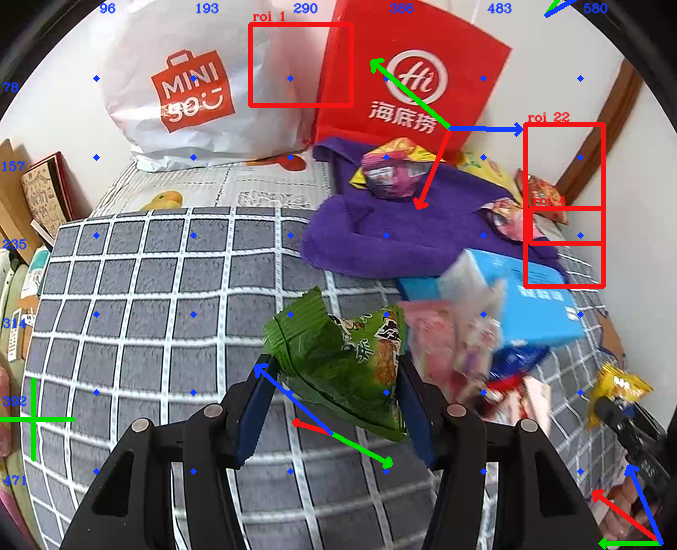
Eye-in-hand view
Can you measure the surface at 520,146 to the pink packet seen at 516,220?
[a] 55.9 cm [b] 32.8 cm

[b] 32.8 cm

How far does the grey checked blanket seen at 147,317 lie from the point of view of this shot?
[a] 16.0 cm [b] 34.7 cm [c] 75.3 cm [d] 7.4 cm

[a] 16.0 cm

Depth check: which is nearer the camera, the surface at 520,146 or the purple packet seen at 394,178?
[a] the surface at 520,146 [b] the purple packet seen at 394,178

[b] the purple packet seen at 394,178

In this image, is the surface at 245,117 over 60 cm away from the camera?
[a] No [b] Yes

[a] No

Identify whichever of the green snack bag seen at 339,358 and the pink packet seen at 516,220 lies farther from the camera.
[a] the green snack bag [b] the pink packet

[b] the pink packet

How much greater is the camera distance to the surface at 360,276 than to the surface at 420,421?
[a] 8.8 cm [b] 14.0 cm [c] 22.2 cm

[b] 14.0 cm

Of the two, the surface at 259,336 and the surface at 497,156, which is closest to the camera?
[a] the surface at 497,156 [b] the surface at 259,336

[b] the surface at 259,336

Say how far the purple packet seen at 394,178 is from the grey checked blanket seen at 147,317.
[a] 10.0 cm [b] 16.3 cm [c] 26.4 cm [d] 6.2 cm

[c] 26.4 cm

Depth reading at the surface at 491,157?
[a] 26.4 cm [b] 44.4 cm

[b] 44.4 cm

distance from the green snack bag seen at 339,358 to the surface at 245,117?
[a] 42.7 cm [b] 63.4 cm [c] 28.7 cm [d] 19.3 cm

[c] 28.7 cm

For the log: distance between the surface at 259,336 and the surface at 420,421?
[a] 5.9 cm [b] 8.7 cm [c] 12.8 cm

[c] 12.8 cm

